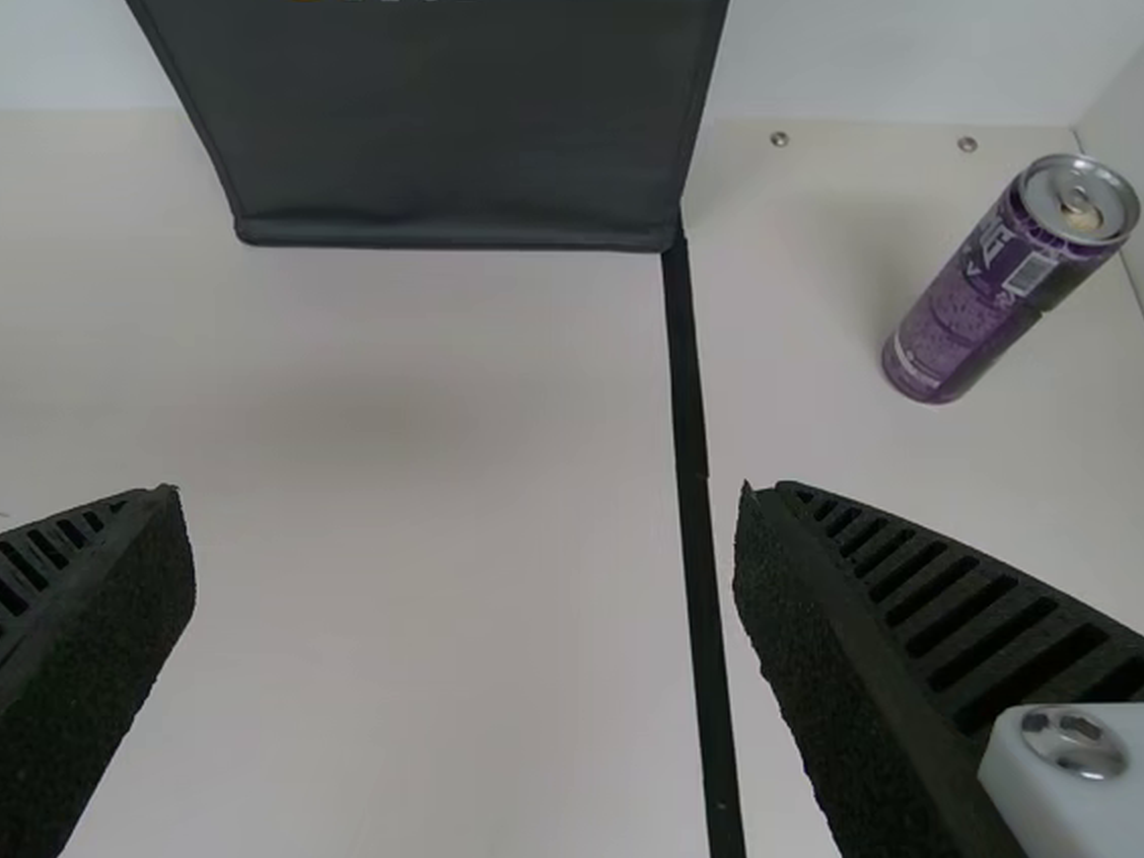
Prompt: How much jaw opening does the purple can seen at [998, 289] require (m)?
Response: 0.05

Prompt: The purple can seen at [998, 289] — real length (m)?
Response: 0.16

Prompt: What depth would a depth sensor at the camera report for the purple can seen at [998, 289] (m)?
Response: 0.40

